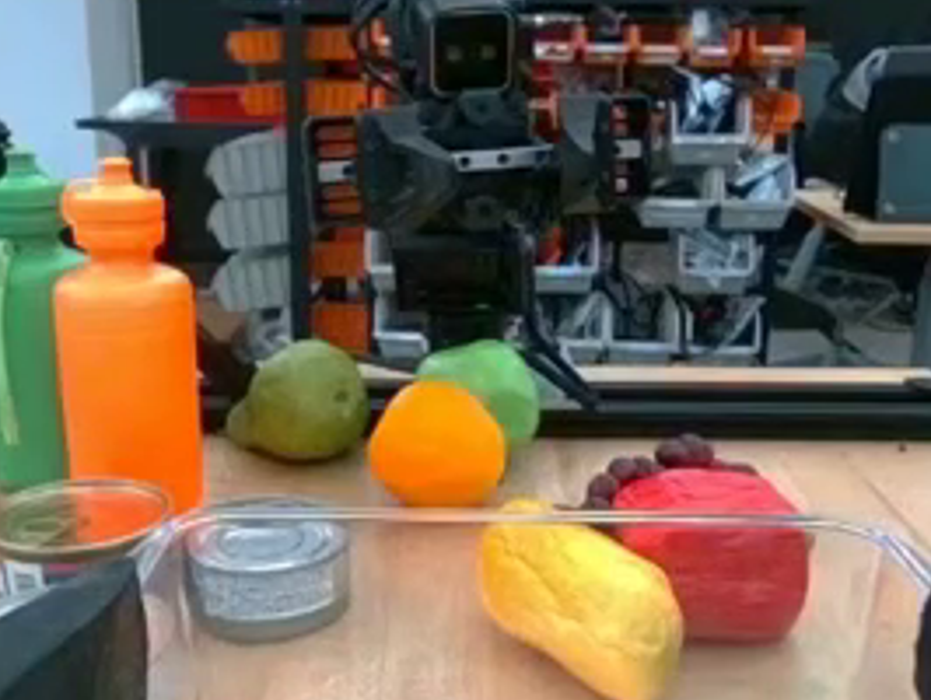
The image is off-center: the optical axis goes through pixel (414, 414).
### Please provide the camera-relative position of the green bottle as an (x, y, z) triple in centimetres, using the convention x right, y down, z forward.
(-22.2, -7.9, 62.0)

